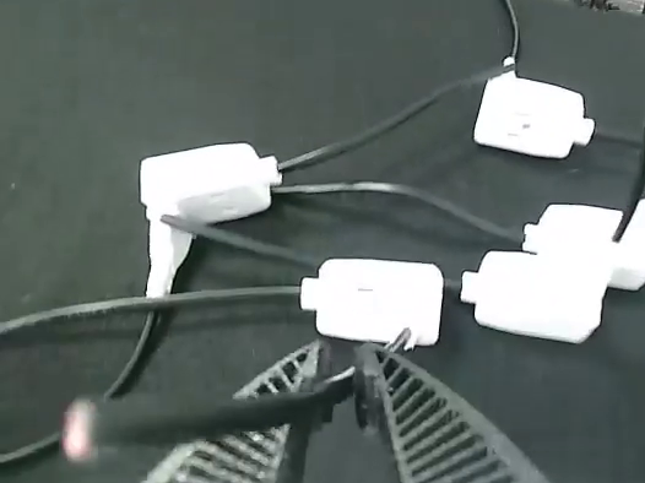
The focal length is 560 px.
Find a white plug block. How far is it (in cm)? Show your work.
Location: (363, 299)
Edge pixels: (300, 294), (440, 306)
Span in pixels = sqrt((440 - 300)**2 + (306 - 294)**2) = 141 px
Physical span ~ 5.6 cm
Depth = focal length * physical span / span in pixels = 560 * 5.6 / 141 = 22.2 cm
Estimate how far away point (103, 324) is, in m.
0.23
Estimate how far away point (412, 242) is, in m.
0.26
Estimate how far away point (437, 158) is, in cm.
28.3
